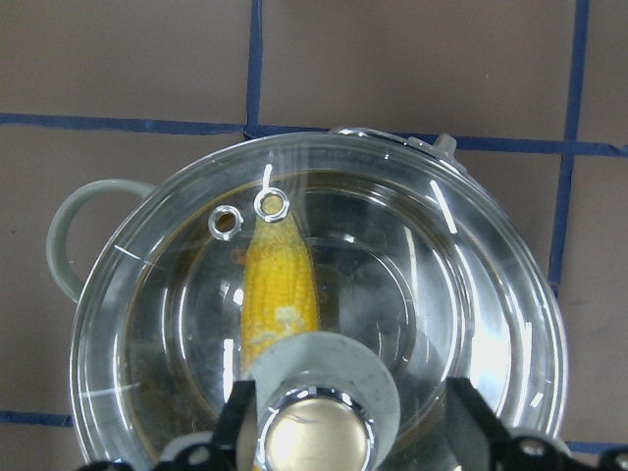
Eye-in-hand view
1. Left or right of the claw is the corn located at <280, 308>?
left
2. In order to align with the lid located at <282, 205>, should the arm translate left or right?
left
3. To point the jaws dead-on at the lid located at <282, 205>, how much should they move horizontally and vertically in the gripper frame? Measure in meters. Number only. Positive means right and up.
-0.030, 0.064
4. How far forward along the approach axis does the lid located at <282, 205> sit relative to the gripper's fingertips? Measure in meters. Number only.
0.094
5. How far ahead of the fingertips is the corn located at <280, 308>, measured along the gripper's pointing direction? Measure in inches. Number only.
4.2
